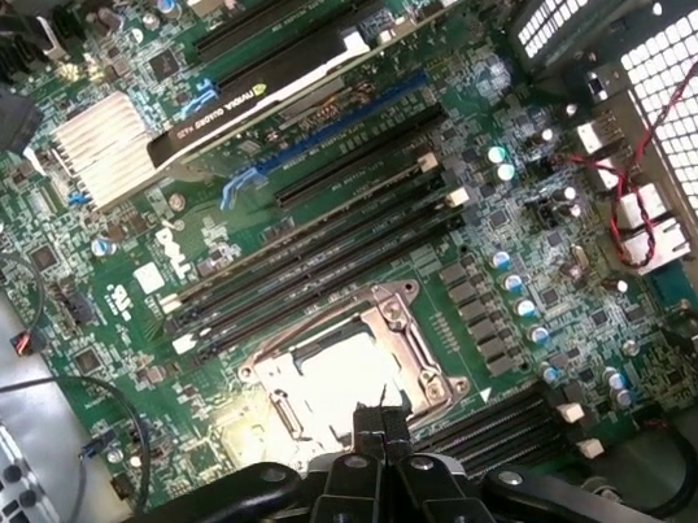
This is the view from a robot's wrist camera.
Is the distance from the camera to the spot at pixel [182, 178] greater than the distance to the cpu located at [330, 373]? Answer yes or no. No
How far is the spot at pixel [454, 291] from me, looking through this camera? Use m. That's 0.248 m.
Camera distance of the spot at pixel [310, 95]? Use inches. 7.2 in, roughly.
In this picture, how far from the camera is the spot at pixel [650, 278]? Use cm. Depth: 24.6 cm.
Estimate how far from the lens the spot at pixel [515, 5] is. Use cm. It's 20.8 cm away.
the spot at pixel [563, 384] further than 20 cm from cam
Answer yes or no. Yes
